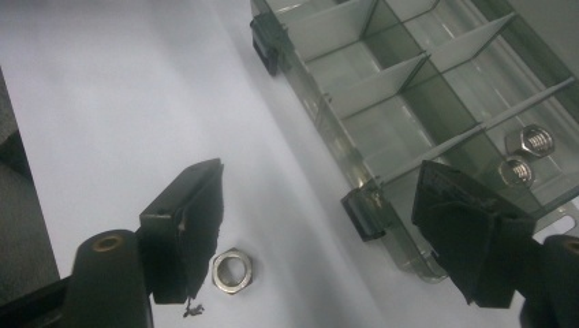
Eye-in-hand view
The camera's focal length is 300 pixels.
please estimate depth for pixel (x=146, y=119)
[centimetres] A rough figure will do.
19
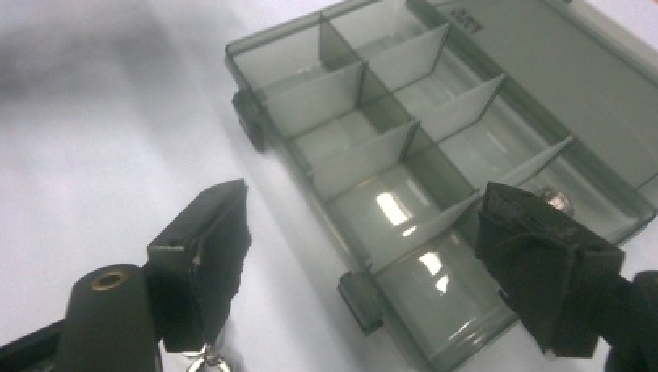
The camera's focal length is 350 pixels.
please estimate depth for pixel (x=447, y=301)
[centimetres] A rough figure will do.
18
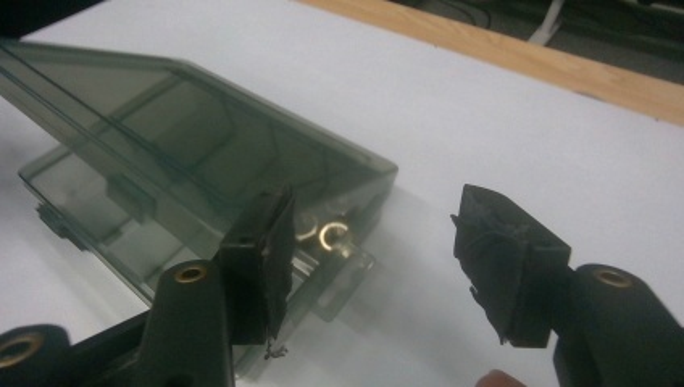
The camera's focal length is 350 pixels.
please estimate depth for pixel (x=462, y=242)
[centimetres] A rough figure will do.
9
